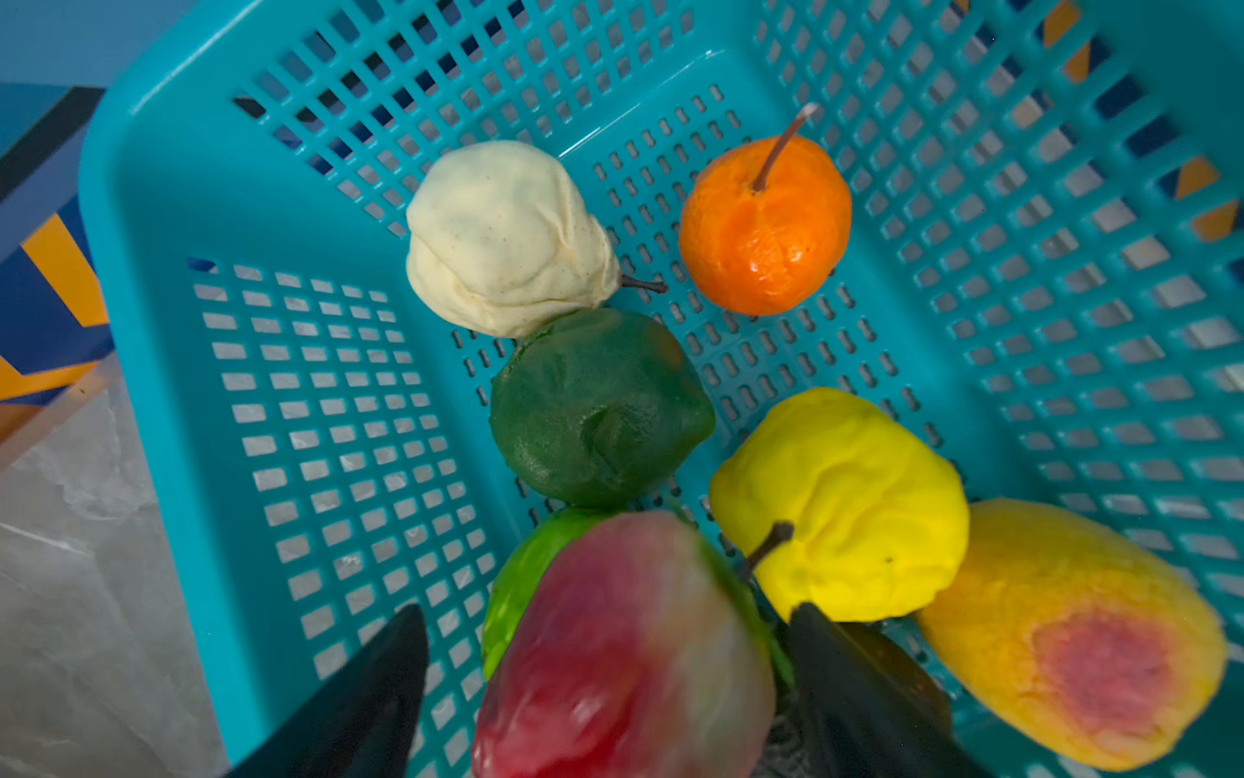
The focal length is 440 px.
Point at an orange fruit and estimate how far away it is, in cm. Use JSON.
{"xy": [764, 229], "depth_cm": 14.7}
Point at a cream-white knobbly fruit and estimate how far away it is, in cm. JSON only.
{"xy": [505, 236], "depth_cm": 14.8}
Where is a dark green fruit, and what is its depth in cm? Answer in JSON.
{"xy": [598, 404], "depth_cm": 13.3}
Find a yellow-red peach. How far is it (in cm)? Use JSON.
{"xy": [1077, 640], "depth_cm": 11.1}
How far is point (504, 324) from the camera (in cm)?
16.2
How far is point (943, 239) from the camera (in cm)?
15.1
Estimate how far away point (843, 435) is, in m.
0.123
